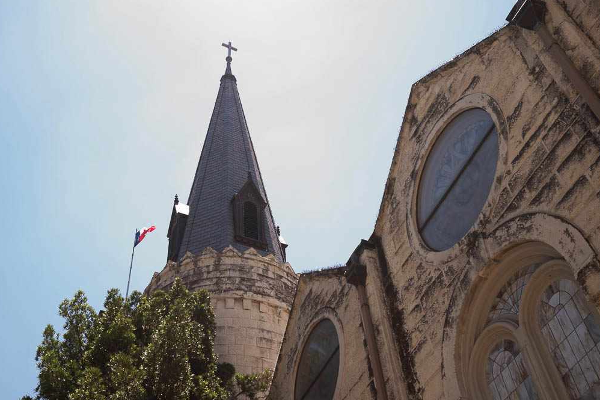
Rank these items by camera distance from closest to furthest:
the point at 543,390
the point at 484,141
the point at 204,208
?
the point at 543,390, the point at 484,141, the point at 204,208

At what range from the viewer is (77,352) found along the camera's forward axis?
34.9ft

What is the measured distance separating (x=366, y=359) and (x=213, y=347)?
5428 millimetres

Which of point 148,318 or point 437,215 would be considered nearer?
point 437,215

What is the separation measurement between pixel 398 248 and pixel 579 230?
3759 mm

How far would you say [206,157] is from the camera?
2566cm

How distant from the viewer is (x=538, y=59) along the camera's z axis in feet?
23.3

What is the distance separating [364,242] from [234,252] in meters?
9.29

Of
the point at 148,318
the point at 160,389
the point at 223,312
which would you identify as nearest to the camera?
the point at 160,389

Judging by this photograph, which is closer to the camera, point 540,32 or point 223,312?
point 540,32

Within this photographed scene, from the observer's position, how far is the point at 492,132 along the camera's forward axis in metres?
7.83

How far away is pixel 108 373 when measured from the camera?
10199mm

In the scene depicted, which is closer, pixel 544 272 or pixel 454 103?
pixel 544 272

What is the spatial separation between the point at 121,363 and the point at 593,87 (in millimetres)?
7708

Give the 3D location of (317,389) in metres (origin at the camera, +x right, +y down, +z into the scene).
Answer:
(0.28, 3.33, 10.97)

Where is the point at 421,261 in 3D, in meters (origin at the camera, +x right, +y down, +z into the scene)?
(1.66, 0.85, 8.71)

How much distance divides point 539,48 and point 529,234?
84.4 inches

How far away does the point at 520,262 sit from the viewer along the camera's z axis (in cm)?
704

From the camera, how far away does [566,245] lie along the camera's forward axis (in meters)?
6.06

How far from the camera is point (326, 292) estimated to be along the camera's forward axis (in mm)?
11536

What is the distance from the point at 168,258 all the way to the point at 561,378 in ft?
60.9

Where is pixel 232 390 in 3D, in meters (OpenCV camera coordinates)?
(-1.54, 4.30, 13.94)

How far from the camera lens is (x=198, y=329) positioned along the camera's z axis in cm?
1180
